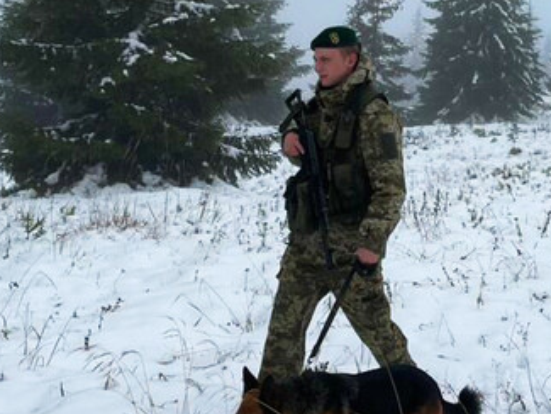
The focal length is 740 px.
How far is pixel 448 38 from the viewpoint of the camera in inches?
1231

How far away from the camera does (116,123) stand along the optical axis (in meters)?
14.0

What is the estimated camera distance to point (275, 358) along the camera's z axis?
14.2 ft

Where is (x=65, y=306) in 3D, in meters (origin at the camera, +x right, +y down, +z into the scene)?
(-1.75, 0.87, 6.86)

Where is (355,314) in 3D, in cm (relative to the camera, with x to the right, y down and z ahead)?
(46, 61, 412)

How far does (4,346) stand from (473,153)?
16.1 metres

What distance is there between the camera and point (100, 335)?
599 cm

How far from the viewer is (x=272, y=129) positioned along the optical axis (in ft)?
99.0

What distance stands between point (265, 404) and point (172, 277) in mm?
4569

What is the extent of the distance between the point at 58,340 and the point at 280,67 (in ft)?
28.5

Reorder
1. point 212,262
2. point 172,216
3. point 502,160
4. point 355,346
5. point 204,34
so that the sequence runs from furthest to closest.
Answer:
point 502,160
point 204,34
point 172,216
point 212,262
point 355,346

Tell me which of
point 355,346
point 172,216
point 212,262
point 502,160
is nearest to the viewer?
point 355,346

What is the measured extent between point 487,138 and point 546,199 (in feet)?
38.6

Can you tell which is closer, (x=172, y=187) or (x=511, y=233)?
(x=511, y=233)

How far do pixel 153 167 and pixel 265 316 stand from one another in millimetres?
8749

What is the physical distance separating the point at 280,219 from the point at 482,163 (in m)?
8.39

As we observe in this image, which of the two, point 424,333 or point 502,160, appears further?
point 502,160

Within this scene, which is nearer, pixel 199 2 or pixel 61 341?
pixel 61 341

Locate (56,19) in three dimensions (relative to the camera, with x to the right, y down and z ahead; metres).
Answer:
(-3.58, -3.17, 13.79)

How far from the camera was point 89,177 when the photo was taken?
14.3m

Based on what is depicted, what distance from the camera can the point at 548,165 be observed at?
15.9 m

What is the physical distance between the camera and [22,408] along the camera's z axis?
4659 millimetres

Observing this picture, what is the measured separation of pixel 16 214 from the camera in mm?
11515
